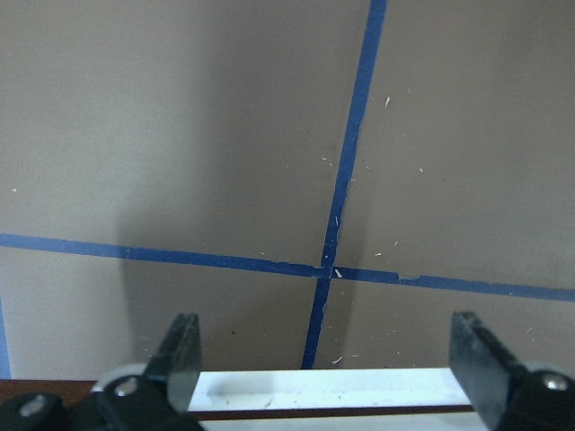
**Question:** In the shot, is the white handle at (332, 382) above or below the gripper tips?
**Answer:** Below.

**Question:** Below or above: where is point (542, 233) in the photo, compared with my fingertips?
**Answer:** Above.

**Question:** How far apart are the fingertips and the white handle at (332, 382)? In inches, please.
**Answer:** 1.8 inches.

